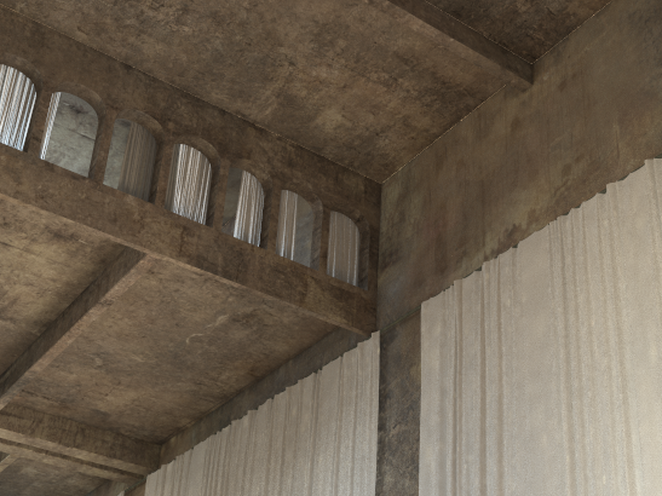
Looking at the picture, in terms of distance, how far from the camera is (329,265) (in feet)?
53.2

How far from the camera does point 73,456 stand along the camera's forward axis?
20.4 m

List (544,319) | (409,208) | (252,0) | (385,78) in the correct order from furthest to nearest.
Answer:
1. (409,208)
2. (385,78)
3. (252,0)
4. (544,319)

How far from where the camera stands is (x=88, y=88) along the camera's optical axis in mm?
14623

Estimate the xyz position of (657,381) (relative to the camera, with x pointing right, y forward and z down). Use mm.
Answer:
(3257, 10422, 1330)

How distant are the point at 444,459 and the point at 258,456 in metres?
4.94

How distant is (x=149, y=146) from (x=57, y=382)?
5.80 metres

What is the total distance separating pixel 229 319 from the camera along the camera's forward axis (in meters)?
16.6

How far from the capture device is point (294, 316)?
1644 cm

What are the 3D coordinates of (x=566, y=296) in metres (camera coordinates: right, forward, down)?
(2.70, 12.09, 0.56)

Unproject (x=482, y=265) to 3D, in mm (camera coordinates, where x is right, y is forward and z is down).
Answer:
(1950, 13672, 231)

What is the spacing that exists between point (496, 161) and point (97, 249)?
224 inches

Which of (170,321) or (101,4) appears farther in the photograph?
(170,321)

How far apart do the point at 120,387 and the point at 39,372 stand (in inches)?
76.6

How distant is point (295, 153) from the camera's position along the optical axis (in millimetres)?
16336

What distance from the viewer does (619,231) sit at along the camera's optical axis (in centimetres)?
1173

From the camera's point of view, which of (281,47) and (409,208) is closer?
(281,47)

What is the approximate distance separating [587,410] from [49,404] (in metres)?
11.8

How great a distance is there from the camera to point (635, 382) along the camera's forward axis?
1062 centimetres

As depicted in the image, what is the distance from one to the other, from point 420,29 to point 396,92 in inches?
65.7

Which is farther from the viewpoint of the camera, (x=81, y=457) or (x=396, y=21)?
(x=81, y=457)

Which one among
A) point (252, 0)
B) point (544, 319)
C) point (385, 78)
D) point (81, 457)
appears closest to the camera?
point (544, 319)

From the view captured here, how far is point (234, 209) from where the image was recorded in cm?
2160
